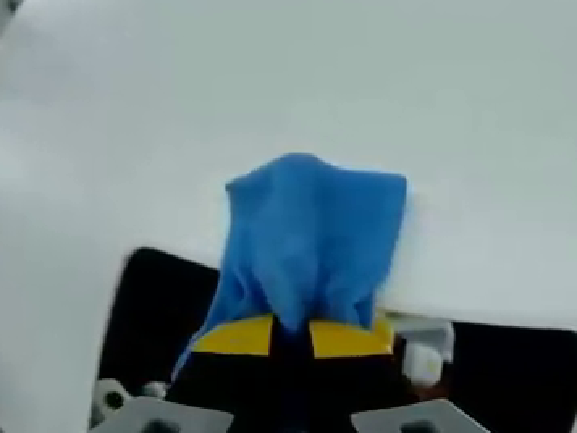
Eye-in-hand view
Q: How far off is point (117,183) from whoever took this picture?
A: 0.200 m from the camera.
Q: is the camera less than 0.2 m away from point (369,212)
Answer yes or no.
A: yes
